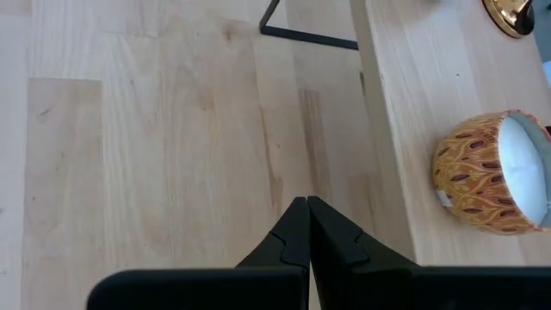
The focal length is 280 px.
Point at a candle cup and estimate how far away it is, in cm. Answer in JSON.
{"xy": [492, 155], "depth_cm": 12.0}
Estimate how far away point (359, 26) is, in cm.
15.7
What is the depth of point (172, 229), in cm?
22.7
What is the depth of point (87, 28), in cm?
23.2
